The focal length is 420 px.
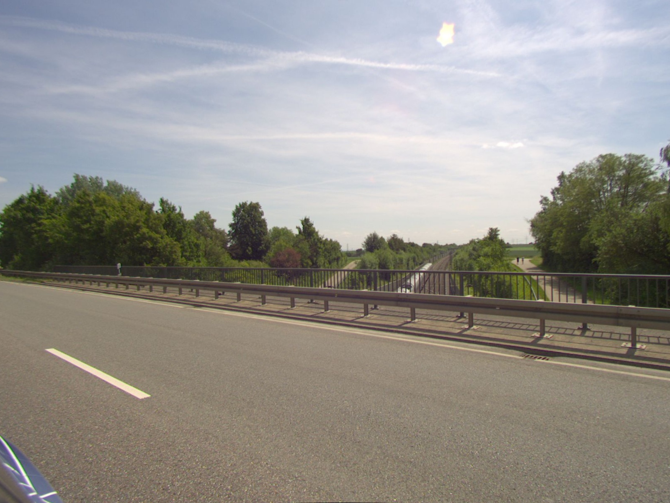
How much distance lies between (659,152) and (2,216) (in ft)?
217

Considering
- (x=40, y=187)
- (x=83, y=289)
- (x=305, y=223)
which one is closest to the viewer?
(x=83, y=289)

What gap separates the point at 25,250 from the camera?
45403 millimetres

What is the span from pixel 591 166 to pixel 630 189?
7.27m

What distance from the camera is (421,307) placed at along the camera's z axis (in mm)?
8418

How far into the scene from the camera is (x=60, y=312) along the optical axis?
40.8 ft

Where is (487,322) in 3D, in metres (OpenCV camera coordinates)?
(3.14, 1.41, 8.53)

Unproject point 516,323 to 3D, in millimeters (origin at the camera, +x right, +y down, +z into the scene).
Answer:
(3653, 1405, 8309)

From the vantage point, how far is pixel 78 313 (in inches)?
477

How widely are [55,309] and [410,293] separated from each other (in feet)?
36.5

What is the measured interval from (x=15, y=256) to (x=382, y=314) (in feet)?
205

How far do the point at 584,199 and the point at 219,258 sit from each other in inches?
1983

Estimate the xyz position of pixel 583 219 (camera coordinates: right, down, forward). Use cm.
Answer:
(3199, -399, 5291)

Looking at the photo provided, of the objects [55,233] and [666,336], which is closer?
[666,336]

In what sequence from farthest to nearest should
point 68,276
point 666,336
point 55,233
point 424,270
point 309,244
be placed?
point 309,244 → point 55,233 → point 68,276 → point 424,270 → point 666,336

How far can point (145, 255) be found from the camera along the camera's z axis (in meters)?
30.3

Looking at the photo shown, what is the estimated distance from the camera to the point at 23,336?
27.3 ft

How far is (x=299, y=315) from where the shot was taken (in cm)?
1060

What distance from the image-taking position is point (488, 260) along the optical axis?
7268cm

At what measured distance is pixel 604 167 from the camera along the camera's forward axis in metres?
52.1

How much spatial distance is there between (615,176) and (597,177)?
6.35ft

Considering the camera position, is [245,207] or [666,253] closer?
[666,253]
